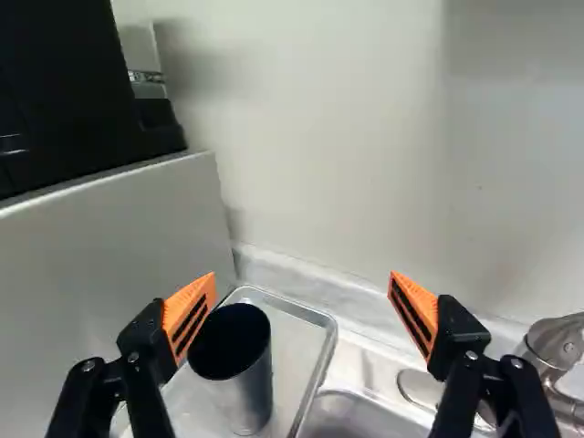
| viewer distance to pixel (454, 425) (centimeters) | 7.6 |
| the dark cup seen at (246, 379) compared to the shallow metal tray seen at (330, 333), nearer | dark cup |
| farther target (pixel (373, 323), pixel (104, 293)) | pixel (373, 323) |
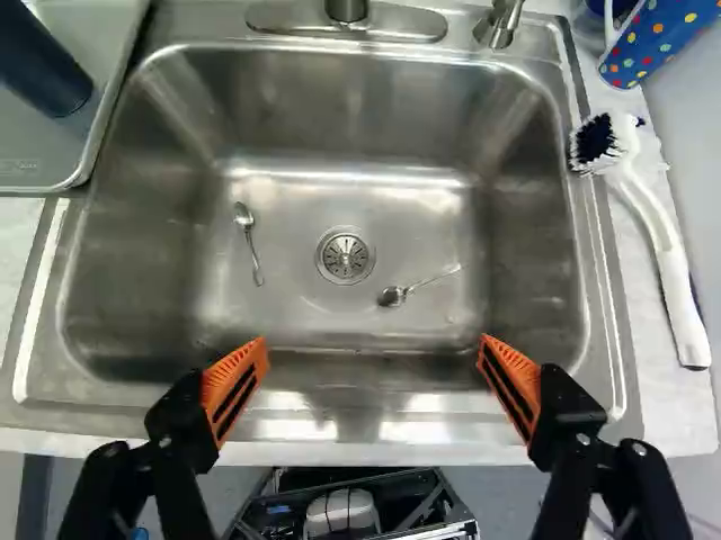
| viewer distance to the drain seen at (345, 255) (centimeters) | 49.3 |
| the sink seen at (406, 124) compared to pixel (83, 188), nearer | pixel (83, 188) |
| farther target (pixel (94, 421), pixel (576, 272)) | pixel (576, 272) |
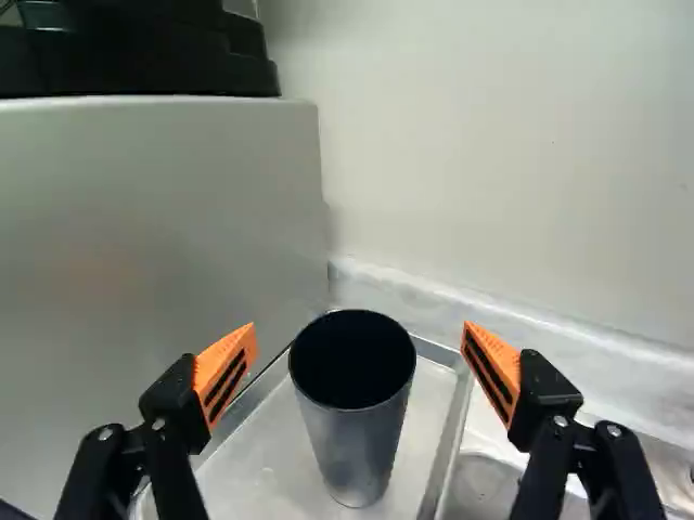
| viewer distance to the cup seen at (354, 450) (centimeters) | 17.1 |
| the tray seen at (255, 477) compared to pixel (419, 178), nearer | tray seen at (255, 477) |
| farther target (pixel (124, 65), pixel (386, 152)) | pixel (386, 152) |
